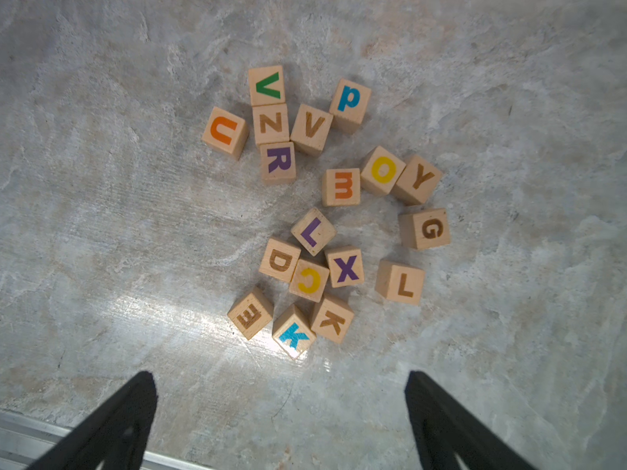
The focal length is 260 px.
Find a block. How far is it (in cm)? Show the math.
Pixel: (227, 129)
Opposite edges: (207, 125), (245, 141)
Apparent span = √((245 − 207)² + (141 − 125)²) = 41 px
Real span ≈ 3.4 cm
Distance = focal length × real span / apparent span = 260 × 3.4 / 41 = 21.6 cm
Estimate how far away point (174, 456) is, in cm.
27.3
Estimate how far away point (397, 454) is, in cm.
27.2
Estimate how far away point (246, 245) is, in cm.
26.2
